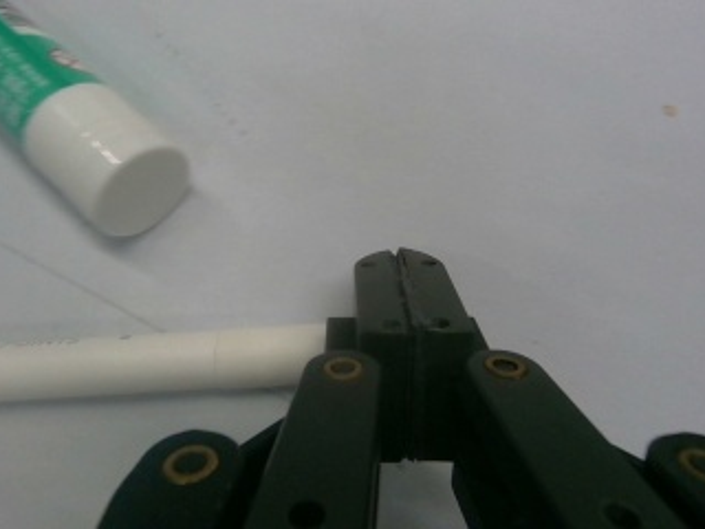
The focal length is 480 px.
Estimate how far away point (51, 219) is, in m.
0.123
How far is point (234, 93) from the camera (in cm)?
13.6
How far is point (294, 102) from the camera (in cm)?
13.5
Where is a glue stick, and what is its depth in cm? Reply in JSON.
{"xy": [111, 162], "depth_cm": 10.1}
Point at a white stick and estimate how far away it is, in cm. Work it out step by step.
Location: (243, 358)
Endpoints: (103, 337), (107, 394)
Size in the image = sqrt((107 - 103)^2 + (394 - 337)^2) = 57 px
Real size: about 1.3 cm
Distance = focal length * real size / size in the image = 480 * 1.3 / 57 = 10.9 cm
